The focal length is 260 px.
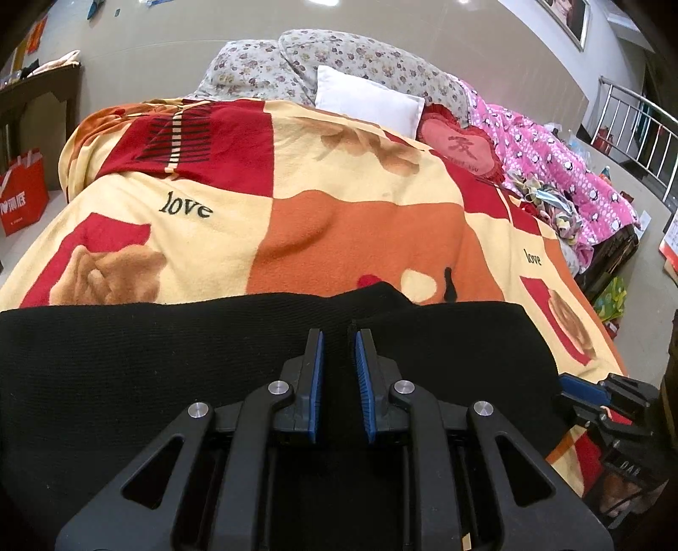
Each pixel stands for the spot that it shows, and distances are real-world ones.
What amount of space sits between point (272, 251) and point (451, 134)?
97.6cm

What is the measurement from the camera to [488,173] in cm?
83.1

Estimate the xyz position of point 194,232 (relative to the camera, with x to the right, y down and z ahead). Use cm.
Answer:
(-10.6, -3.3, 17.4)

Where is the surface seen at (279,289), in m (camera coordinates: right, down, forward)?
(-0.036, 0.008, 0.164)

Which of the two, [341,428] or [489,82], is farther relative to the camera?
[489,82]

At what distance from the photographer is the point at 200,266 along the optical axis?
0.508 feet

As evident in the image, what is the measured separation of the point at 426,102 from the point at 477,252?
90.7cm

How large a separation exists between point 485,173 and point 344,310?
0.985m

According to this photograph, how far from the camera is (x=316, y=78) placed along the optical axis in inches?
28.40

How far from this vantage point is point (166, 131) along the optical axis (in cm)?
24.1

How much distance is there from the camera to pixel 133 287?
124mm

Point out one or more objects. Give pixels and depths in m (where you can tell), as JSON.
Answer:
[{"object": "pants", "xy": [178, 365], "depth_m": 0.090}, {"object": "blanket", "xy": [348, 237], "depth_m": 0.225}, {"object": "quilt", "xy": [564, 170]}, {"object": "heart-shaped cushion", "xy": [462, 146], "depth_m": 0.821}, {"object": "pillow", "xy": [369, 104], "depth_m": 0.717}, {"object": "bag", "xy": [21, 191]}]

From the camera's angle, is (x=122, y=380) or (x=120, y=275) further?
(x=120, y=275)

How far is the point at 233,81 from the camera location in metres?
0.666

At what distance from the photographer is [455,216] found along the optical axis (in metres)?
0.281

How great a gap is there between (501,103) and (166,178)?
1763 mm

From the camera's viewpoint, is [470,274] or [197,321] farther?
[470,274]

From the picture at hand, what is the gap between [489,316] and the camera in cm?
14.6
